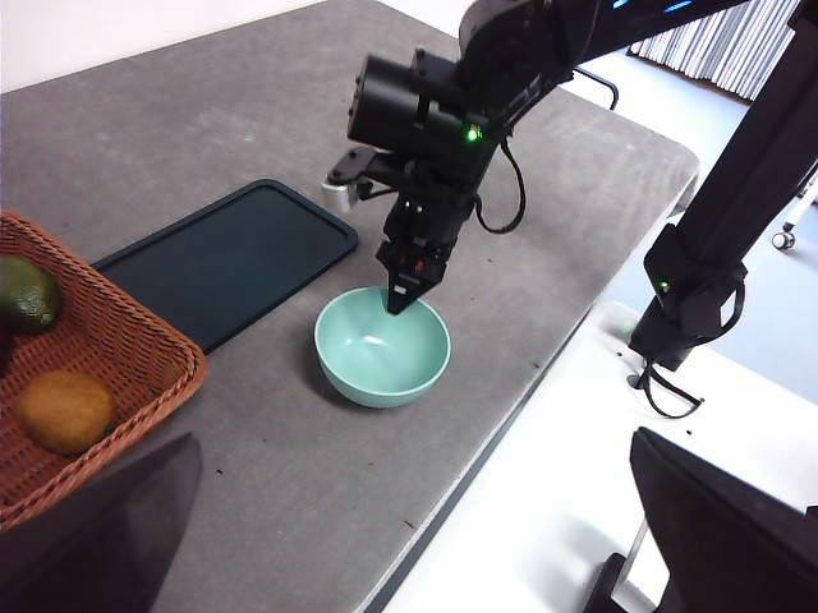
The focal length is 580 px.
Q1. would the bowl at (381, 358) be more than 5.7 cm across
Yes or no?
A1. Yes.

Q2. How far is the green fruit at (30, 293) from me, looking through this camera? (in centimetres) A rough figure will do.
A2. Its depth is about 49 cm.

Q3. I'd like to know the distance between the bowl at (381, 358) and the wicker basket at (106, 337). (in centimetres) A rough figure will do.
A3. 24 cm or so.

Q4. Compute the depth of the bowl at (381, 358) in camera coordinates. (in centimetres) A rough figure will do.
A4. The bowl at (381, 358) sits about 57 cm away.

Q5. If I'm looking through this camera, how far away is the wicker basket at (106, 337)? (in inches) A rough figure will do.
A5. Depth: 20 in.

